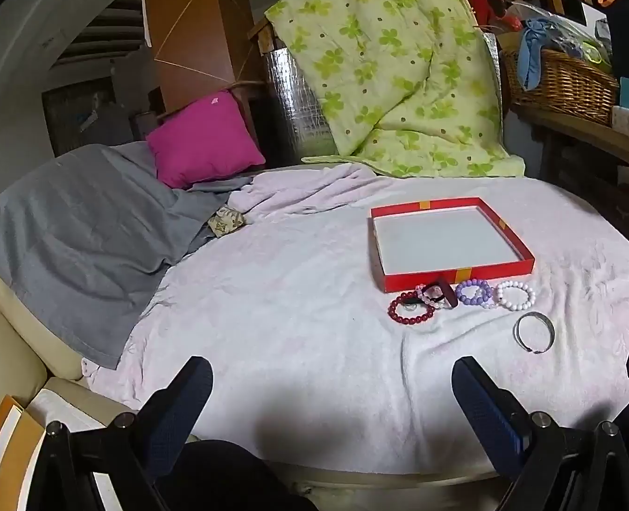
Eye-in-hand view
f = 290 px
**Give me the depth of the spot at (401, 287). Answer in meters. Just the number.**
0.417

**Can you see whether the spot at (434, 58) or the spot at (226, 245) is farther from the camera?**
spot at (434, 58)

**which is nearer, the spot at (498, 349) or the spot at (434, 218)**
spot at (498, 349)

